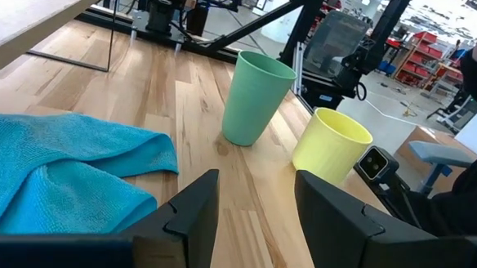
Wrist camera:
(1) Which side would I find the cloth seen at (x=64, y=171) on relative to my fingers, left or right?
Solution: The answer is left.
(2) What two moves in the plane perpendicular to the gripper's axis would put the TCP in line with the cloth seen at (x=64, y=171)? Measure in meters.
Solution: Move 0.153 m to the left and 0.045 m down.
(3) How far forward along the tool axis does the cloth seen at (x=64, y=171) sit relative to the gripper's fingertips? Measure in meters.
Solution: 0.096 m along the approach axis.
